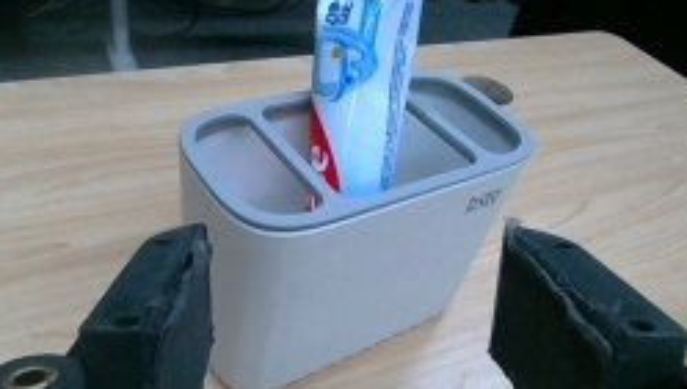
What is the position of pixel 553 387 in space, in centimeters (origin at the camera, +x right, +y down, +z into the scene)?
(2.9, 2.7, 8.4)

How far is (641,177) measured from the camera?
0.49 metres

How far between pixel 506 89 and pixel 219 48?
4.662ft

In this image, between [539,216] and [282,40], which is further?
[282,40]

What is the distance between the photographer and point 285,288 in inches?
8.65

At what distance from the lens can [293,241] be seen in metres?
0.20

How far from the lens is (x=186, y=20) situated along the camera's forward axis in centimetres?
192.1

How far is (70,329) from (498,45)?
0.50 m

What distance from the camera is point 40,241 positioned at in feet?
1.04

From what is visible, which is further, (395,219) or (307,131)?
(307,131)

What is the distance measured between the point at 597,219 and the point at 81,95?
0.38m

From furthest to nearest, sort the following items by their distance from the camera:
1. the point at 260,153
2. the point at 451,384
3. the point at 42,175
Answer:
the point at 42,175 → the point at 451,384 → the point at 260,153

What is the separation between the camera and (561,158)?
1.592 feet

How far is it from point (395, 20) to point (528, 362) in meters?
0.19

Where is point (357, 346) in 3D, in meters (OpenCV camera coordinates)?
(0.006, 0.075, 0.291)

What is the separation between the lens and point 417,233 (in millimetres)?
247

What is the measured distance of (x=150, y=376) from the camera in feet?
0.23

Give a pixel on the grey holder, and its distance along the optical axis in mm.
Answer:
(349, 238), 219 mm
